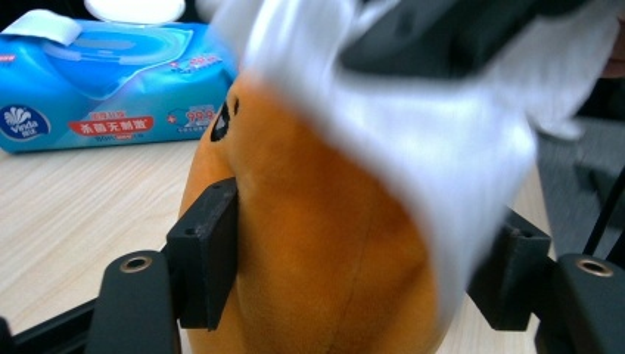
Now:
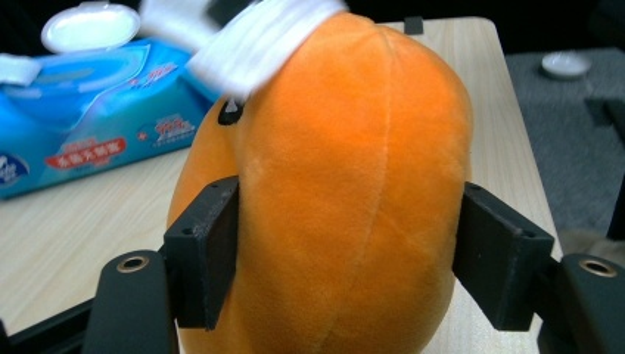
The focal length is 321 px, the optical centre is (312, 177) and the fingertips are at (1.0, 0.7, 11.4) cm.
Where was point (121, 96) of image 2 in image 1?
[160, 77]
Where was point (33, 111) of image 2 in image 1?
[67, 72]
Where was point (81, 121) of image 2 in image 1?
[116, 93]
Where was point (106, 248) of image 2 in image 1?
[118, 224]
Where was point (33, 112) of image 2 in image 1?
[67, 74]
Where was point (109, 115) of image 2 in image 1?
[145, 93]
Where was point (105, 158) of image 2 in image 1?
[129, 133]
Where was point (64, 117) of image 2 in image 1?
[99, 85]
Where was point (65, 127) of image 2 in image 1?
[98, 95]
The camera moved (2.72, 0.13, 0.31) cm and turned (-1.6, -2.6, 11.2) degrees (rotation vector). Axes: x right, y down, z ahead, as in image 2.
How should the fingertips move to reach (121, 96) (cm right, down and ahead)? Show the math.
In image 1: (160, 77)
Lens distortion: small
With the camera's turn undone = (160, 77) rotated by (1.6, 2.6, -11.2) degrees = (159, 99)
Shift in x = 159 - 121 = 38 px
Pixels from centre = 159 - 312 = -153 px
Depth = (focal length * move right - pixels from centre * move ahead) / shift = (321 * 2.72 - (-153) * 0.31) / 38 = (873.12 - (-47.43)) / 38 = 920.55 / 38 = 24.2 cm
Right of the camera = (x - centre x) * depth / focal length = (121 - 312) * 24.2 / 321 = -14.4 cm
Down from the camera = (y - centre y) * depth / focal length = (96 - 177) * 24.2 / 321 = -6.1 cm
From the fingertips = (right, down, depth) - fingertips = (-14.4, -6.1, 24.2) - (1.0, 0.7, 11.4) = (-15.4, -6.8, 12.8) cm
If I closed now, would that point be between the fingertips? no
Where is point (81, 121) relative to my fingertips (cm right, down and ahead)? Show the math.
In image 1: (116, 93)
Lens distortion: small
With the camera's turn undone = (116, 93) rotated by (1.6, 2.6, -11.2) degrees = (121, 123)
Shift in x = 121 - 81 = 40 px
Pixels from centre = 121 - 312 = -191 px
Depth = (focal length * move right - pixels from centre * move ahead) / shift = (321 * 2.72 - (-191) * 0.31) / 40 = (873.12 - (-59.21)) / 40 = 932.33 / 40 = 23.3 cm
Right of the camera = (x - centre x) * depth / focal length = (81 - 312) * 23.3 / 321 = -16.8 cm
Down from the camera = (y - centre y) * depth / focal length = (121 - 177) * 23.3 / 321 = -4.1 cm
From the fingertips = (right, down, depth) - fingertips = (-16.8, -4.1, 23.3) - (1.0, 0.7, 11.4) = (-17.8, -4.8, 11.9) cm
If I closed now, would that point be between the fingertips? no
